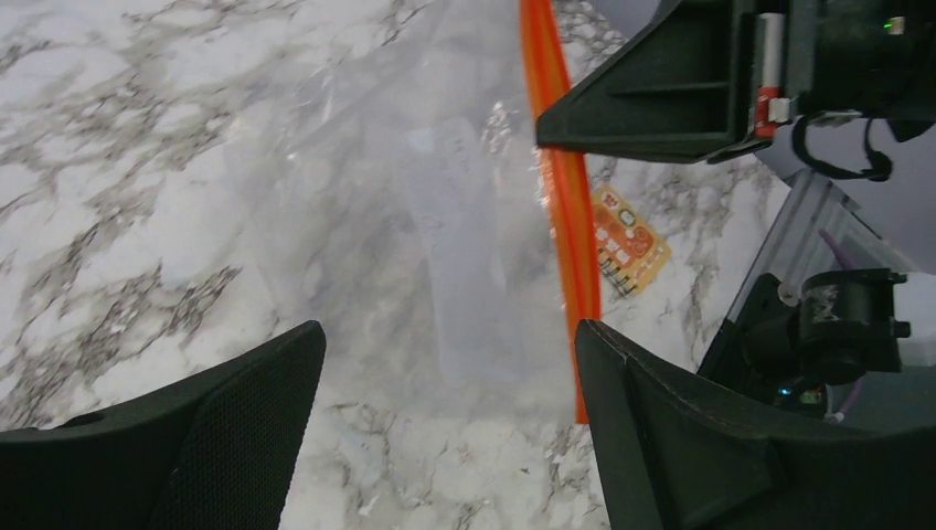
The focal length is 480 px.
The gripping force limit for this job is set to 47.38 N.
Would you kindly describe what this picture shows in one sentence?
A black robotic gripper holds a clear plastic bag by its orange edge above a white and grey marble-patterned surface, with another gripper's dark fingers in the foreground.
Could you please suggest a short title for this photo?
Robot gripper holding a clear zip bag
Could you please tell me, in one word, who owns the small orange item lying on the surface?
Unknown
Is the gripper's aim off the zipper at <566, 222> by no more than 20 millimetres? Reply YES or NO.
NO
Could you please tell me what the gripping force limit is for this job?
The gripping force limit for this job is 47.38 N.
